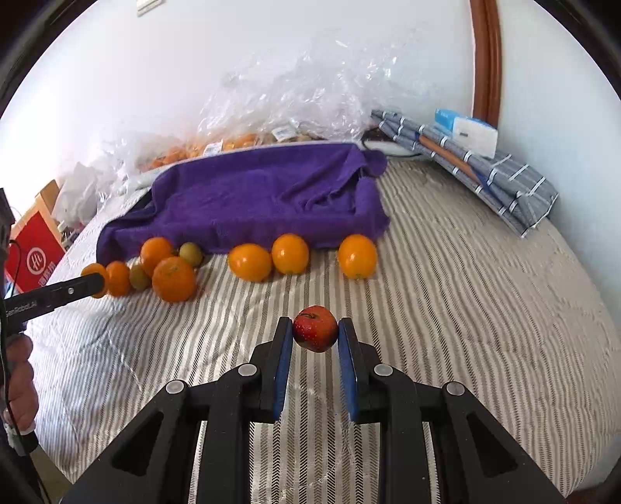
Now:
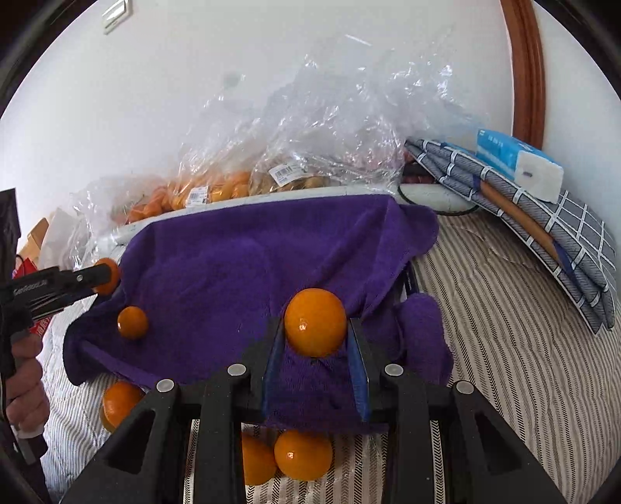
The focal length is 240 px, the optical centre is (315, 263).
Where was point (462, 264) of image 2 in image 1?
[403, 185]
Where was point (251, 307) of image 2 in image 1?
[257, 201]
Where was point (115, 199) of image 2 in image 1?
[141, 150]
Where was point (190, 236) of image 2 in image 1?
[209, 171]
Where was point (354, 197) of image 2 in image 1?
[329, 144]
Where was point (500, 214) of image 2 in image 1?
[433, 155]
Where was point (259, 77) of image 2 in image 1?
[267, 64]
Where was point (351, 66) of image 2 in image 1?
[334, 60]
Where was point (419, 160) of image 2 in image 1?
[380, 126]
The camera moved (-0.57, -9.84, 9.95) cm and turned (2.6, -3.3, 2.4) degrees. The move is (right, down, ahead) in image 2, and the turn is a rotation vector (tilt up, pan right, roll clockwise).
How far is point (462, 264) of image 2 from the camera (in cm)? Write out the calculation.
Same point in image 1: (403, 185)
Lens distortion: too large to triangulate
Depth by eye: about 19.5 cm
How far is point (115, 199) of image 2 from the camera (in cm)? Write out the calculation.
Same point in image 1: (141, 150)
Lens distortion: too large to triangulate
Depth by eye: about 30.2 cm
